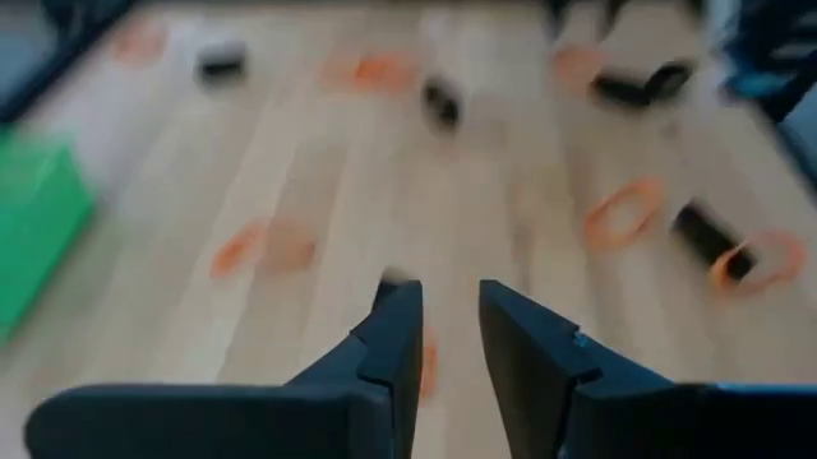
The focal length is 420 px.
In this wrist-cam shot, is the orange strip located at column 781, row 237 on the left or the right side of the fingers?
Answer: right
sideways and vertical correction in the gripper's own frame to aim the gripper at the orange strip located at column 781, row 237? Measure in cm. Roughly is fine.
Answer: right 26 centimeters and down 5 centimeters
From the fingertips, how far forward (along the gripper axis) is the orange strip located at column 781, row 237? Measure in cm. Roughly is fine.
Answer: 18 centimeters
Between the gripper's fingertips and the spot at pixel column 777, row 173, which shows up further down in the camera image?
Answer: the gripper's fingertips
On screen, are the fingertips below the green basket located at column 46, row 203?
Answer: yes
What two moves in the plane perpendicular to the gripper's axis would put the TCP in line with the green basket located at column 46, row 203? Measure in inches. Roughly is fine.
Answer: left 11 inches and down 1 inch
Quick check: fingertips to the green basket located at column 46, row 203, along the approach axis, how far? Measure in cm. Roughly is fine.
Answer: 18 centimeters
